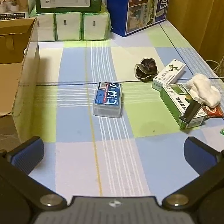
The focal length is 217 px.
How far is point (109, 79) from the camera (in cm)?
54.0
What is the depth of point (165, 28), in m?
0.828
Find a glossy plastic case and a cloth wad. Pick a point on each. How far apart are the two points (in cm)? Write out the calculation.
Glossy plastic case: at (108, 99), depth ≈ 43.6 cm
Cloth wad: at (204, 89), depth ≈ 46.8 cm
Offset across the image ≈ 22.0 cm
Depth offset = 46.8 - 43.6 = 3.2 cm
Distance = √(offset across the image² + depth offset²) = √(22.0² + 3.2²) = 22.2 cm
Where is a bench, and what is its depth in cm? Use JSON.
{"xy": [74, 157], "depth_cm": 35.4}
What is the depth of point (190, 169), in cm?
34.9
